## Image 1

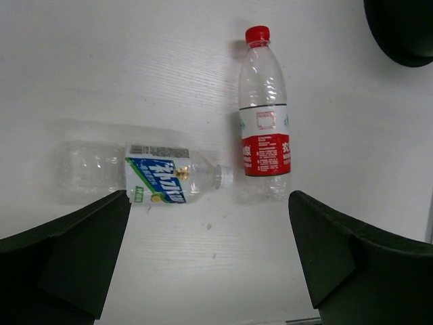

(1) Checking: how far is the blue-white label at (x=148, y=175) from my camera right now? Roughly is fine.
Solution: roughly 283 millimeters
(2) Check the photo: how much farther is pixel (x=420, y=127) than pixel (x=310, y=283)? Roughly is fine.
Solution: roughly 387 millimeters
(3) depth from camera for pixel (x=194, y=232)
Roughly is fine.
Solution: roughly 374 millimeters
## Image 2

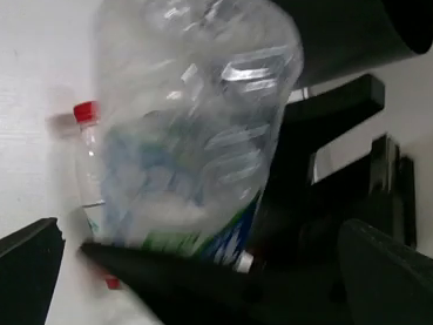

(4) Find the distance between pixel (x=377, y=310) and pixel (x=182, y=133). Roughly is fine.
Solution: roughly 104 millimeters
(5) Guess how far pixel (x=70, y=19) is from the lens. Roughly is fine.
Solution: roughly 508 millimeters
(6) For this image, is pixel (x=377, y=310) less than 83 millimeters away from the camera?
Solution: nope
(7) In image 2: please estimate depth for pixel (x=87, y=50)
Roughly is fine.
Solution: roughly 518 millimeters
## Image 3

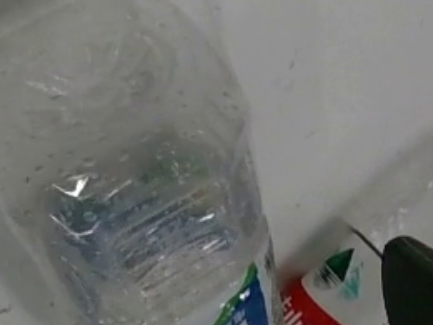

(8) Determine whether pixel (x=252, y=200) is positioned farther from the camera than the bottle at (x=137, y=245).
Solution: yep
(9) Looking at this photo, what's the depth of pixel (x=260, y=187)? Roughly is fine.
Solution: roughly 281 millimeters
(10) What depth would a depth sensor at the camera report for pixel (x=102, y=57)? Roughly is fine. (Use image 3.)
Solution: roughly 192 millimeters
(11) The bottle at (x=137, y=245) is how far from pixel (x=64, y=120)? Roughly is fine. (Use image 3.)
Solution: roughly 45 millimeters
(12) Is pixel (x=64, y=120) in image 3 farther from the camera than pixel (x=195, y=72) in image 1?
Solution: nope
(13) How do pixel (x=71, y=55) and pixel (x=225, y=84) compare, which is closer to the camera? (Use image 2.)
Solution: pixel (x=225, y=84)
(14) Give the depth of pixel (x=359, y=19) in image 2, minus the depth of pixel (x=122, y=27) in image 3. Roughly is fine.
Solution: 326 millimeters
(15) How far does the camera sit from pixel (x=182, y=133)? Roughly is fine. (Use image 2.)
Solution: roughly 188 millimeters
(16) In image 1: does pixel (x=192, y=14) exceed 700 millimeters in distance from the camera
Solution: nope
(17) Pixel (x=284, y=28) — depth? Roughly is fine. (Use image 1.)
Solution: roughly 390 millimeters
